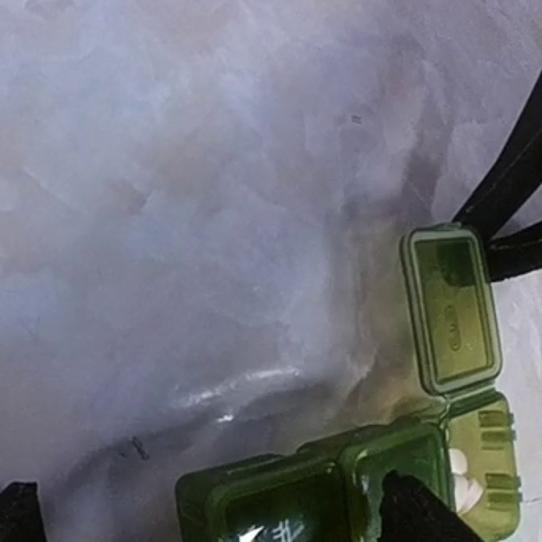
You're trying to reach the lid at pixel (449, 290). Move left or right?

right

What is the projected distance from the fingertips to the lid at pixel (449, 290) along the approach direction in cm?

4.9

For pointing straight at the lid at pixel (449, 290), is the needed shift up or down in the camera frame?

up

